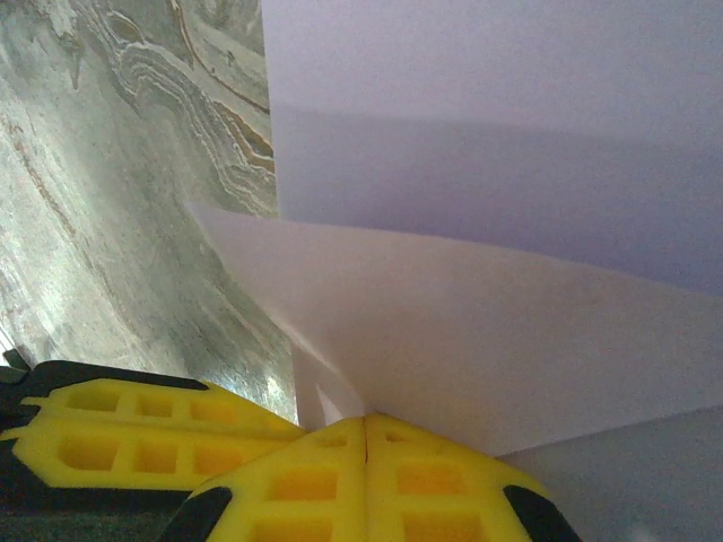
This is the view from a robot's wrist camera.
Operator: What's the depth to point column 225, row 344? Roughly is fine. Write numbers in words.
Robot: Thirteen centimetres.
Operator: Depth-wise, which is further back, point column 372, row 489 or point column 350, row 430?
Robot: Point column 350, row 430.
Operator: Tell me the distance between the camera and the sheet seen at column 486, row 328. Roughly is fine. Write numbers in words.
Robot: Seven centimetres.
Operator: How do point column 357, row 368 and point column 603, row 421 compare, which is closer to the camera?
Robot: Point column 603, row 421.
